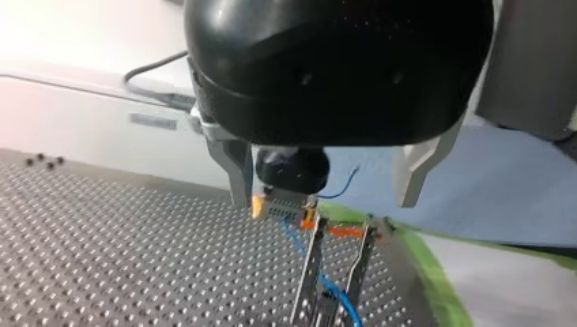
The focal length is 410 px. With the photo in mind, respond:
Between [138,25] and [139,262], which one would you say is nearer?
[139,262]

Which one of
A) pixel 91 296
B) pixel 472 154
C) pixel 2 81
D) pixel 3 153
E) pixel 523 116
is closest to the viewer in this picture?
pixel 91 296

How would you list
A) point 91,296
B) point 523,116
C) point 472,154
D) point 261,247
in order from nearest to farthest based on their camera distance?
point 91,296 < point 261,247 < point 472,154 < point 523,116

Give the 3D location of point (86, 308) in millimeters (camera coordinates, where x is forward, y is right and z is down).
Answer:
(346, -172, 110)

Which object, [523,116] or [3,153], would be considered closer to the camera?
[3,153]

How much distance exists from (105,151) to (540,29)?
1187mm

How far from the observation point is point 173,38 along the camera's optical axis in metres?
1.105

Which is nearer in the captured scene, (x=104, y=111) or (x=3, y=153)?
(x=3, y=153)

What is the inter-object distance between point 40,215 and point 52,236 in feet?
0.181

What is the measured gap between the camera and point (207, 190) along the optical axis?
65.5 cm

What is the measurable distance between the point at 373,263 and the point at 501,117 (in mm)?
884

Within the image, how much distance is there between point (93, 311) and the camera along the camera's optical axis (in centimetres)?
34.5

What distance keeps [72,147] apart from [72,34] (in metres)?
0.294

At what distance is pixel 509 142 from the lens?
1.045 meters

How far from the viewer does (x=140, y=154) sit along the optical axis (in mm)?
1120

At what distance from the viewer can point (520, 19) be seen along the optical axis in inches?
44.05

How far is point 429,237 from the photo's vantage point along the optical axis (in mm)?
675

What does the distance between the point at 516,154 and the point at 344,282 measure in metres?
0.718

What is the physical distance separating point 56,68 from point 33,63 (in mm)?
65

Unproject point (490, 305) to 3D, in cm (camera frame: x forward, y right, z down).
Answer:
(49.7, 23.6, 15.5)

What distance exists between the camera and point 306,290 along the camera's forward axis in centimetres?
21.0

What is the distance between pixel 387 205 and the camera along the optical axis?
0.775 m

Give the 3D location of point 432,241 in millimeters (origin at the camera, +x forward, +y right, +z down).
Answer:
(658, 220, 104)
